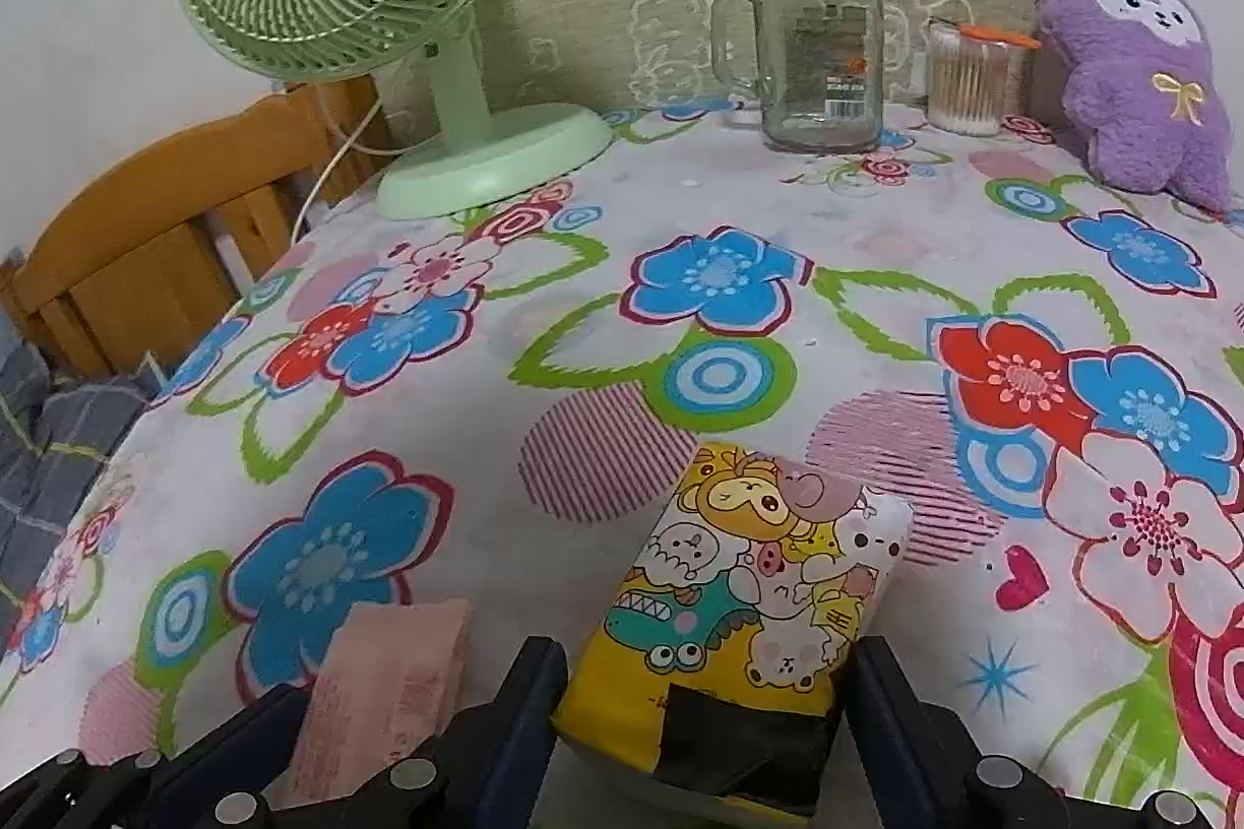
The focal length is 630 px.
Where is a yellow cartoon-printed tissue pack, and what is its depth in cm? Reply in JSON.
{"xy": [700, 688], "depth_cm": 10.6}
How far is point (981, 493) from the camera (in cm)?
15.8
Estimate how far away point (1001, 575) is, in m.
0.141
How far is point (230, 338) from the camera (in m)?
0.278
